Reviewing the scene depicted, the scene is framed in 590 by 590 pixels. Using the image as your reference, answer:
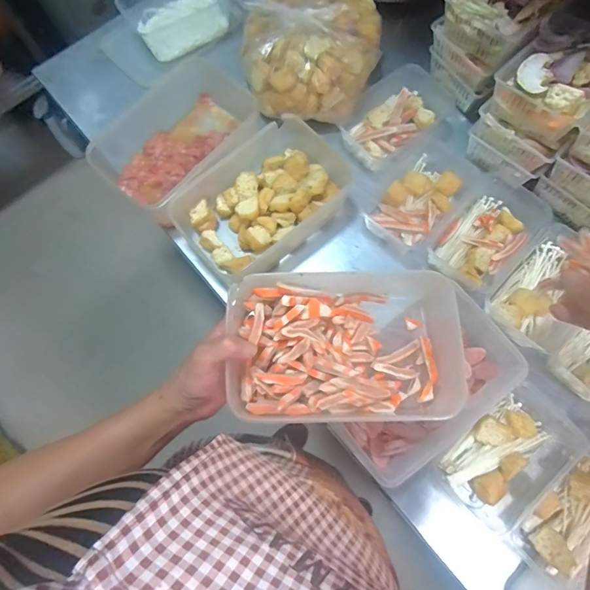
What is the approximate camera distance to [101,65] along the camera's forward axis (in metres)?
0.723

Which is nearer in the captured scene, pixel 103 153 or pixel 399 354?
pixel 399 354

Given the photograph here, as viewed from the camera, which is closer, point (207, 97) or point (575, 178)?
point (575, 178)

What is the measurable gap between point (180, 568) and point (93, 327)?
1.926 metres

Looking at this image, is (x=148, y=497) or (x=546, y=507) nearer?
(x=148, y=497)

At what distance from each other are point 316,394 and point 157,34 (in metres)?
0.651

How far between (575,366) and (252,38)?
25.18 inches

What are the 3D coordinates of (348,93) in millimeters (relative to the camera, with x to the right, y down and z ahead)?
(79, -295, 581)

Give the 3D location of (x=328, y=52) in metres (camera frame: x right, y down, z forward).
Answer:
(0.047, -0.340, 0.558)

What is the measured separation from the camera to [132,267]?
1.850 meters

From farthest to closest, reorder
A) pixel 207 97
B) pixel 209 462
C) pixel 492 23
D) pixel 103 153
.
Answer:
1. pixel 207 97
2. pixel 103 153
3. pixel 492 23
4. pixel 209 462

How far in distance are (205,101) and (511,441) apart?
2.173 ft

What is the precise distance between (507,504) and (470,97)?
55.4cm

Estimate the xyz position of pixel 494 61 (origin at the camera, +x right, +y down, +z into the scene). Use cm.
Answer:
(25.6, -30.0, 51.1)

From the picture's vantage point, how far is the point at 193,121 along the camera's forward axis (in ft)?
2.114

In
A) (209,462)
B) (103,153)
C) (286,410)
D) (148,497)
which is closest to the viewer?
(148,497)

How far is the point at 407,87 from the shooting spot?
0.613 metres

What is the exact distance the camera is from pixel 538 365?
0.506 m

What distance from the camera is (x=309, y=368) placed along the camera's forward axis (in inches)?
15.89

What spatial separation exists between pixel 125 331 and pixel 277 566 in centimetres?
185.4

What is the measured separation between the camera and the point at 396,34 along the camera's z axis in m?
0.749

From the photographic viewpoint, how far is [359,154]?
0.599 metres

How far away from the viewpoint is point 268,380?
0.393m
